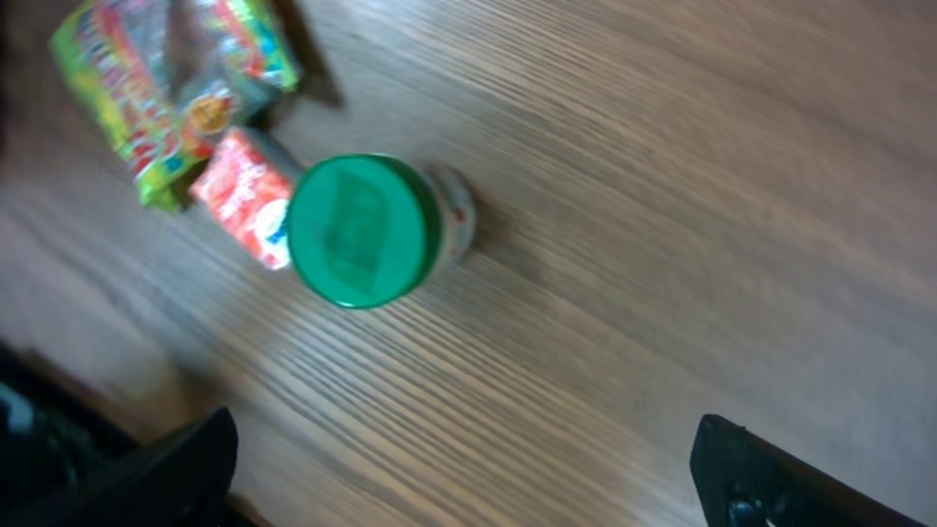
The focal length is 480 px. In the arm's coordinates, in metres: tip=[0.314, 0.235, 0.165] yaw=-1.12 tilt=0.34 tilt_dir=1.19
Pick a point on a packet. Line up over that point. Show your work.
Packet: at (177, 65)
Where the gripper would land: (540, 269)
Offset right in the image ≈ -0.208 m
Offset up in the image ≈ 0.113 m
Image right, in the arm's axes = (cos(yaw), sin(yaw)) = (cos(-1.12), sin(-1.12)) = (0.436, -0.900)
Image up, in the arm's axes = (-sin(yaw), cos(yaw)) = (0.900, 0.436)
Move = offset right × image right + offset up × image up = -0.208 × (0.436, -0.900) + 0.113 × (0.900, 0.436) = (0.011, 0.236) m
New position = tip + move = (0.314, 0.235) + (0.011, 0.236) = (0.325, 0.471) m
Length of the move = √(0.011² + 0.236²) = 0.236 m
Lined up to begin with (within 0.02 m)? 0.236 ≥ 0.02, so no
